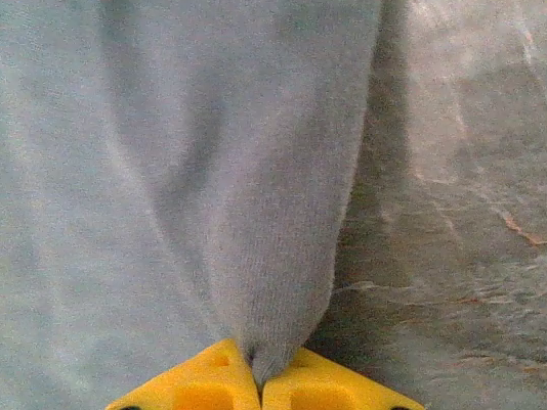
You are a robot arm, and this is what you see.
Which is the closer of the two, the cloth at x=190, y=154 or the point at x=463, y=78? The point at x=463, y=78
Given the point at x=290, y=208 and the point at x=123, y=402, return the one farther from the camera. The point at x=290, y=208
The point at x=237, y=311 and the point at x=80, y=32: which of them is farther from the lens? The point at x=80, y=32
